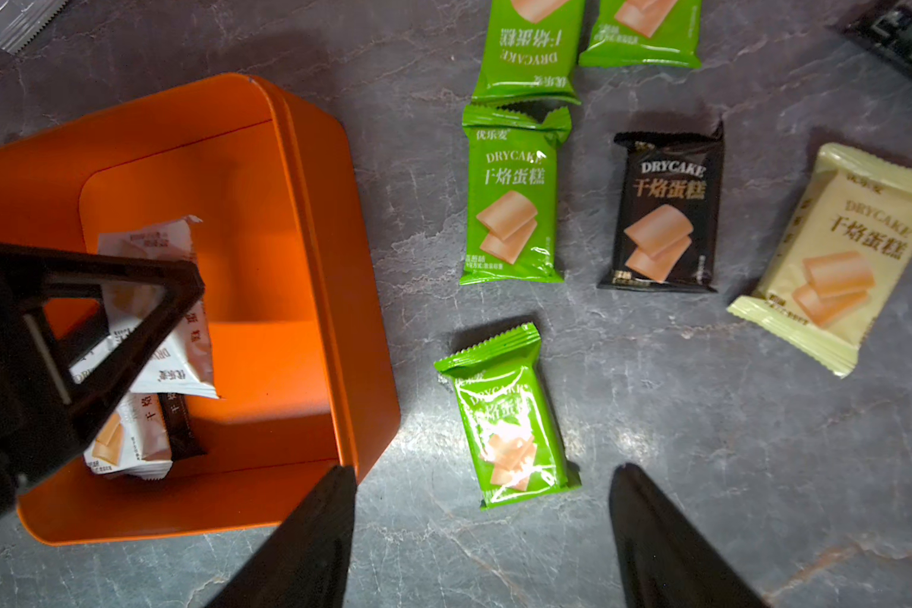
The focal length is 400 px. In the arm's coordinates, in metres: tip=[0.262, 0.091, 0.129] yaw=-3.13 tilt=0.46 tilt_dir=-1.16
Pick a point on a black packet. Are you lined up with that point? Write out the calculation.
Black packet: at (672, 175)
Going straight down, the gripper lands at: (520, 364)
Offset right in the image ≈ 0.067 m
Offset up in the image ≈ 0.084 m
Image right, in the arm's axes = (cos(yaw), sin(yaw)) = (cos(-3.13), sin(-3.13)) = (-1.000, -0.012)
Image up, in the arm's axes = (-sin(yaw), cos(yaw)) = (0.012, -1.000)
Move = offset right × image right + offset up × image up = 0.067 × (-1.000, -0.012) + 0.084 × (0.012, -1.000) = (-0.066, -0.085) m
Goal = tip + move = (0.262, 0.091) + (-0.066, -0.085) = (0.196, 0.006) m
Length of the move = √((-0.066)² + (-0.085)²) = 0.108 m
Lined up (within 0.02 m)? 0.108 ≥ 0.02, so no
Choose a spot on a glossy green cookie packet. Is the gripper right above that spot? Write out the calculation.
Glossy green cookie packet: at (645, 29)
Going straight down, the gripper lands at: (520, 364)
Offset right in the image ≈ 0.055 m
Offset up in the image ≈ 0.144 m
Image right, in the arm's axes = (cos(yaw), sin(yaw)) = (cos(-3.13), sin(-3.13)) = (-1.000, -0.012)
Image up, in the arm's axes = (-sin(yaw), cos(yaw)) = (0.012, -1.000)
Move = offset right × image right + offset up × image up = 0.055 × (-1.000, -0.012) + 0.144 × (0.012, -1.000) = (-0.053, -0.145) m
Goal = tip + move = (0.262, 0.091) + (-0.053, -0.145) = (0.209, -0.054) m
Length of the move = √((-0.053)² + (-0.145)²) = 0.154 m
Lined up (within 0.02 m)? 0.154 ≥ 0.02, so no
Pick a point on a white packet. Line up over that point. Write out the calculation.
White packet: at (177, 371)
Going straight down, the gripper lands at: (520, 364)
Offset right in the image ≈ -0.160 m
Offset up in the image ≈ -0.003 m
Image right, in the arm's axes = (cos(yaw), sin(yaw)) = (cos(-3.13), sin(-3.13)) = (-1.000, -0.012)
Image up, in the arm's axes = (-sin(yaw), cos(yaw)) = (0.012, -1.000)
Move = offset right × image right + offset up × image up = -0.160 × (-1.000, -0.012) + (-0.003) × (0.012, -1.000) = (0.160, 0.005) m
Goal = tip + move = (0.262, 0.091) + (0.160, 0.005) = (0.422, 0.096) m
Length of the move = √(0.160² + 0.005²) = 0.160 m
Already lined up (within 0.02 m)? 0.160 ≥ 0.02, so no
